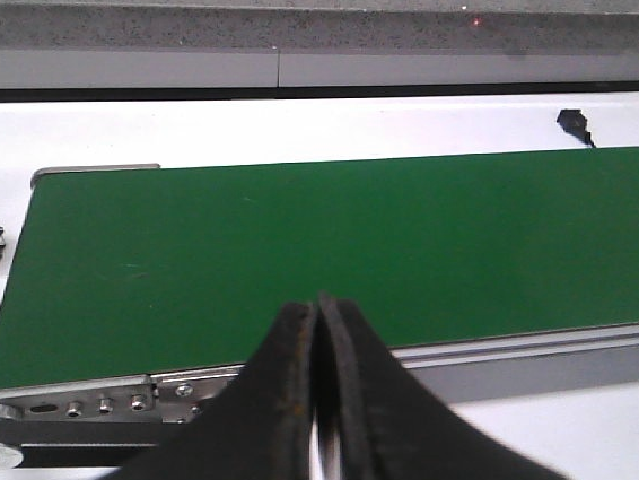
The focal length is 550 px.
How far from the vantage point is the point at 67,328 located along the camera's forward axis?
0.284m

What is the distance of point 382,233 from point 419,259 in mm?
29

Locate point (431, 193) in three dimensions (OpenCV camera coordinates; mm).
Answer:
(76, -32, 378)

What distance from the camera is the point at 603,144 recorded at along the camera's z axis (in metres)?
0.553

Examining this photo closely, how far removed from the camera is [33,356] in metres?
0.272

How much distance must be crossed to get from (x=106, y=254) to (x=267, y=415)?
273 millimetres

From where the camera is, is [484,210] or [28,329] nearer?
[28,329]

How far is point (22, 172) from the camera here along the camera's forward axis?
44.9 centimetres

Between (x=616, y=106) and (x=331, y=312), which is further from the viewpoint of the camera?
(x=616, y=106)

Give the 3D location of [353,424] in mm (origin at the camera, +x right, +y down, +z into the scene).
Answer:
(4, 22, 69)

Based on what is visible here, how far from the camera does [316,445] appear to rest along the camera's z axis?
14.5 cm

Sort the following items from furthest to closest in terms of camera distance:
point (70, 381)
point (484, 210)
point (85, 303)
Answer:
1. point (484, 210)
2. point (85, 303)
3. point (70, 381)

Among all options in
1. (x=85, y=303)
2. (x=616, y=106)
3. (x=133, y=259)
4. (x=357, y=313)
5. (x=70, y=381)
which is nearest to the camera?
(x=357, y=313)

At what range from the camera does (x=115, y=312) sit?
0.293 m

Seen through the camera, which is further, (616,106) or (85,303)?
(616,106)

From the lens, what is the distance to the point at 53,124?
494 mm

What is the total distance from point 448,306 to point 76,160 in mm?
331

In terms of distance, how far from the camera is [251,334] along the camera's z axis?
291 millimetres

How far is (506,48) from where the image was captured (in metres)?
0.554

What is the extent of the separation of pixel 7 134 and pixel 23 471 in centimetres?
29.9

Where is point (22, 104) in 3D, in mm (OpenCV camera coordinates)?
(-275, -125, 510)

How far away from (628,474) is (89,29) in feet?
1.673

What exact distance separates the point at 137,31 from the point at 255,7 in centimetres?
10.6
